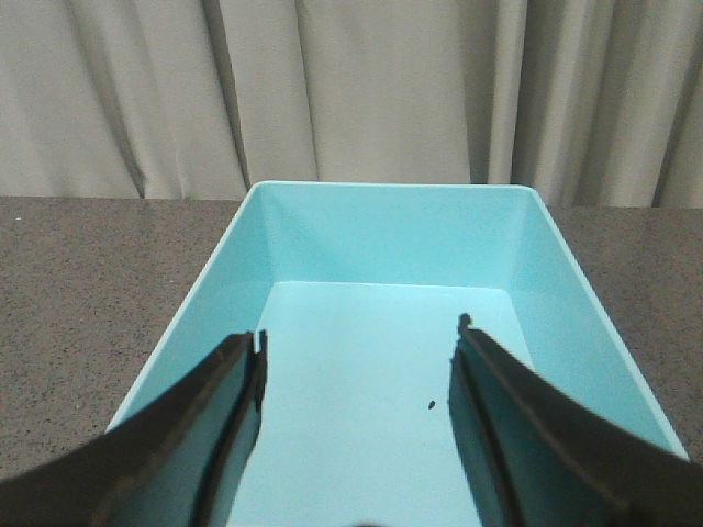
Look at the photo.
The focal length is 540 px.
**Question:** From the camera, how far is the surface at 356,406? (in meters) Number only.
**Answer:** 0.374

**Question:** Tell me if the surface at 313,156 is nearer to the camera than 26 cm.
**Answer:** no

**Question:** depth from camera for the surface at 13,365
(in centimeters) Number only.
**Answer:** 41.6

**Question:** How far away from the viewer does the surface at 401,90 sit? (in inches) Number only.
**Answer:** 23.5

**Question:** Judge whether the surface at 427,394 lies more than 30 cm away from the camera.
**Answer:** yes

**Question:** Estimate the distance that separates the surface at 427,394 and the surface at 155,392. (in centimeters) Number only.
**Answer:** 19.3

